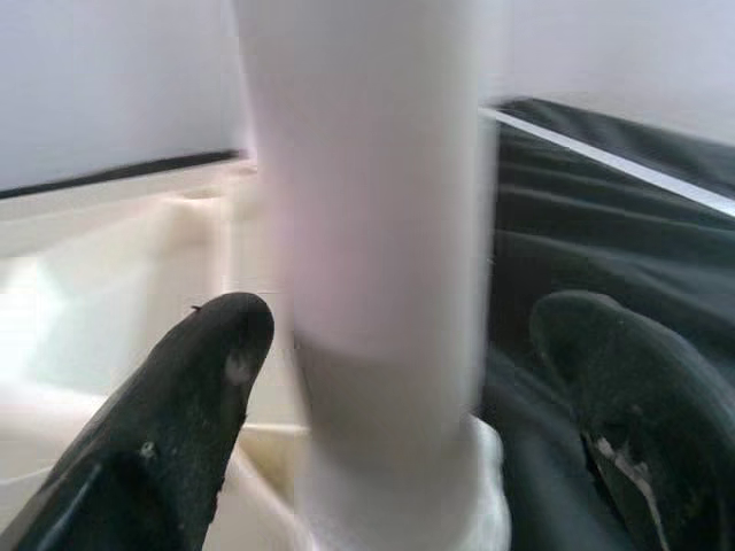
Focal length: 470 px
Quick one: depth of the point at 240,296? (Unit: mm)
Approx. 83 mm
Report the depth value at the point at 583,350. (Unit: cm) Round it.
Approx. 8 cm
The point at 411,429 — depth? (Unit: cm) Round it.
Approx. 9 cm
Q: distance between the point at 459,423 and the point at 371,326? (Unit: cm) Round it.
Approx. 3 cm
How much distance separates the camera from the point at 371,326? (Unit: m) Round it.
Approx. 0.08 m
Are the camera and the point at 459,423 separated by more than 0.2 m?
No
